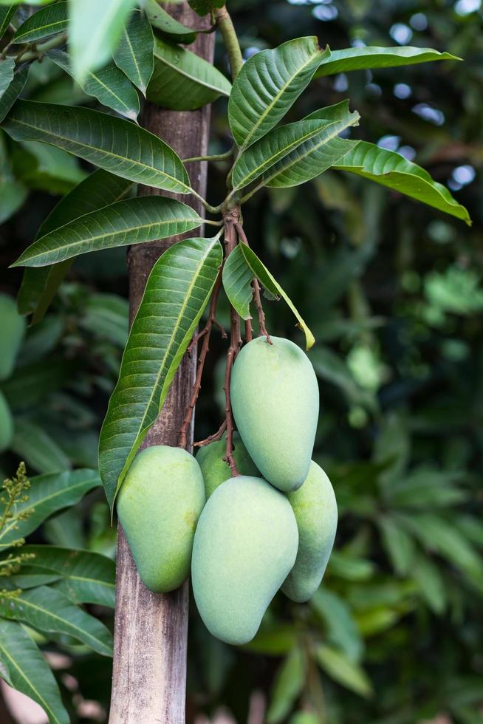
[request] How far into the scene is the brown stem seen at <255, 289>, counting from the camera in meters?
[reply] 0.848
[request] Determine whether the green mango seen at <241, 556> is narrower than 0.03 metres.
[reply] no
[request] Length of the brown stem seen at <255, 289> in meters?
[reply] 0.088
[request] How much does the green mango seen at <241, 556> measure along its longest side in meters?
[reply] 0.109
[request] How wide should I open the fingers to get around the brown stem seen at <255, 289> in meters?
[reply] 0.003
